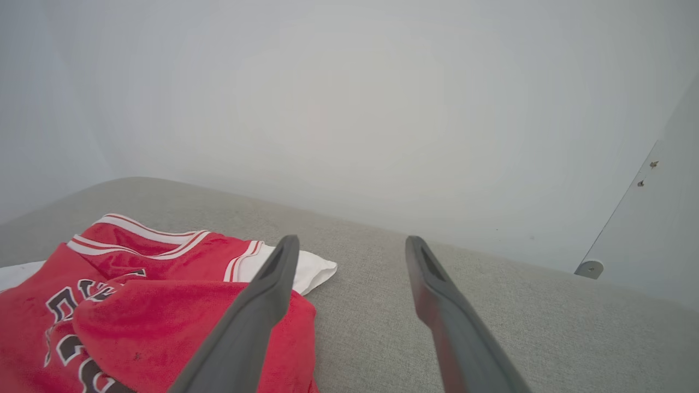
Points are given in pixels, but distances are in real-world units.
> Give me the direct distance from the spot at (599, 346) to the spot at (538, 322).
5.7 cm
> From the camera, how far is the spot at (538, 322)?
27.7 cm
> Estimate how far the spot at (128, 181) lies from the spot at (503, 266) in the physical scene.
69.8 cm
